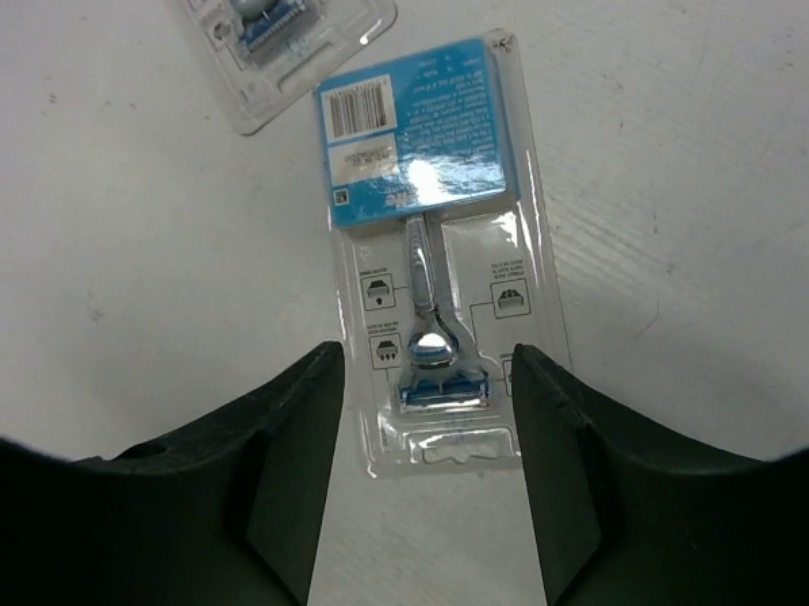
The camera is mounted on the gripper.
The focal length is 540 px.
Input: Is the barcode @ (359, 108) positioned less than 60 mm from the arm's fingertips?
Output: no
Input: How far are the pincers' tips from the blister pack @ (447, 273), in mm? Digits only.
Output: 100
Input: How far is the blue printed card in front of your fingers, counting only the gripper's forward direction, in mm? Digits only.
Output: 117
